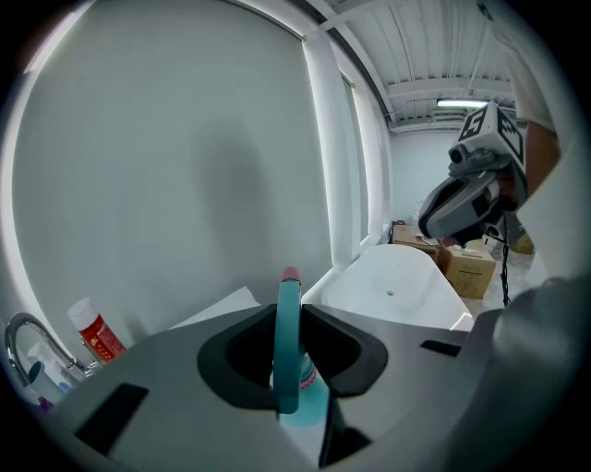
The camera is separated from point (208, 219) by 44.6 cm.
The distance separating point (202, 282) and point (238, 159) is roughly 49.9 cm.
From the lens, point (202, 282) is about 44.5 cm away.
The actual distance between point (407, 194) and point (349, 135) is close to 285.6 cm.
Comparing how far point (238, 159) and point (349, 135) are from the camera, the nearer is point (238, 159).
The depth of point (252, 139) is 52.7 cm.
